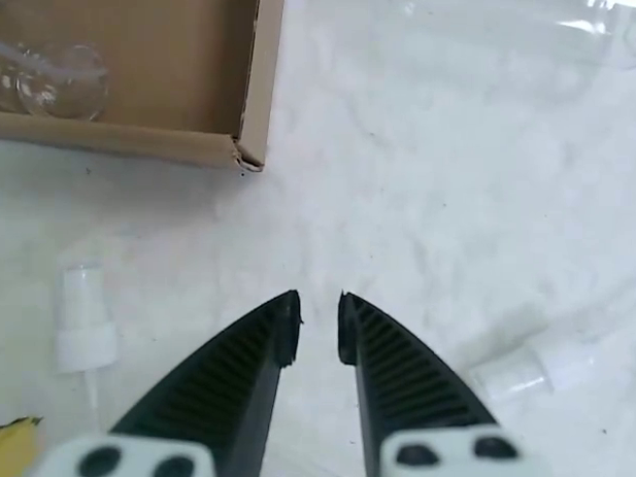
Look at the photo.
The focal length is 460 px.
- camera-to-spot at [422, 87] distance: 190 mm
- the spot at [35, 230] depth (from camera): 201 mm
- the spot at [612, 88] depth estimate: 186 mm
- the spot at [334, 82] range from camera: 192 mm
